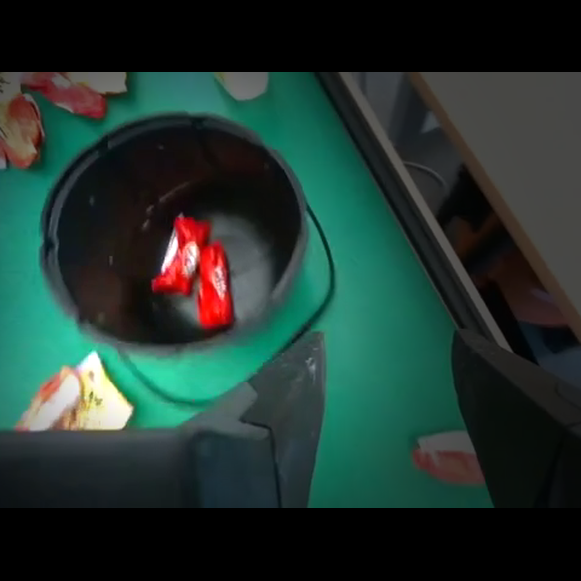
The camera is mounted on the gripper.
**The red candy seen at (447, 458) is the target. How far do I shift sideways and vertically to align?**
78 mm right, 209 mm down

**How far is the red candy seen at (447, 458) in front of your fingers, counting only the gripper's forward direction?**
177 mm

